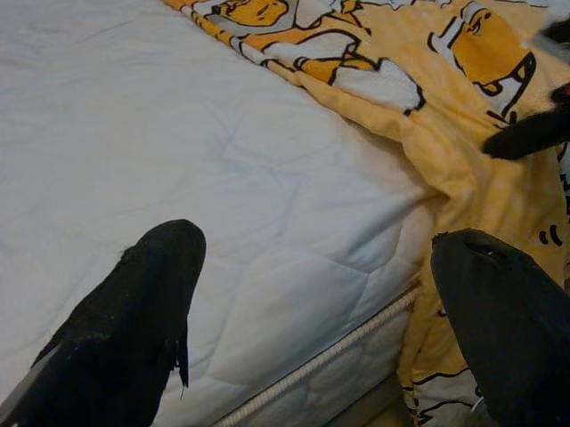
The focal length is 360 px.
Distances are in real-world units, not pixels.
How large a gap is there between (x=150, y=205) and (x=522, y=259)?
31.6 centimetres

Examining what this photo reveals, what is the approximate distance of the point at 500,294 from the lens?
74 mm

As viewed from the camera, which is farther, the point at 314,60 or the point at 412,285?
the point at 314,60

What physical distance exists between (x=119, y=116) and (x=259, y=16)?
288 mm

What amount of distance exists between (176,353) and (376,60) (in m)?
0.426

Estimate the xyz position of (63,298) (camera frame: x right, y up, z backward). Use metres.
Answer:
(-0.174, -0.064, -0.281)

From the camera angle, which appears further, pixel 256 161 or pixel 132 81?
pixel 132 81

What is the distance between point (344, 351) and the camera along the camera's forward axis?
0.345 m

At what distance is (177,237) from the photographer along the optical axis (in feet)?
0.293

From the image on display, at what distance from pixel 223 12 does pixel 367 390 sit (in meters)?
0.614

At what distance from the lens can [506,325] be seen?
72 millimetres

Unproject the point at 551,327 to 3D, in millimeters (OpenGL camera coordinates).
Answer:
(46, -19, -63)

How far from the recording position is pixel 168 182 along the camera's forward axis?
0.357 metres

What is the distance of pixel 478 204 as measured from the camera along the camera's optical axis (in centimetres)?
32.5

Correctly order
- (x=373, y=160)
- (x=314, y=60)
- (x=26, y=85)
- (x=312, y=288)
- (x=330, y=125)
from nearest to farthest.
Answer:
1. (x=312, y=288)
2. (x=373, y=160)
3. (x=330, y=125)
4. (x=314, y=60)
5. (x=26, y=85)

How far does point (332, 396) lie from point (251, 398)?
12.4cm

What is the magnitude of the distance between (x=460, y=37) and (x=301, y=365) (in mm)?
450

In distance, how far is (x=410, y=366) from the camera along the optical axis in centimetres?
47.5

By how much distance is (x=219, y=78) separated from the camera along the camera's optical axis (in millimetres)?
476

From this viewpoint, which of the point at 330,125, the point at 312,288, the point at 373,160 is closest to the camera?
the point at 312,288

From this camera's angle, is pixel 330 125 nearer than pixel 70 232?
No

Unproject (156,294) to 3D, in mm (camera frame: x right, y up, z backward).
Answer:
(-25, -15, -70)

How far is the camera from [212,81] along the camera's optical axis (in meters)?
0.473
